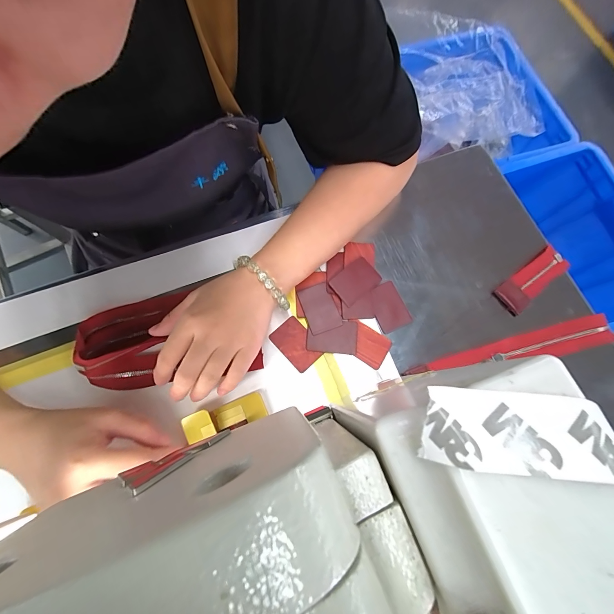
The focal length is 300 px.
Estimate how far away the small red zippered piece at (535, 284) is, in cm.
33.7
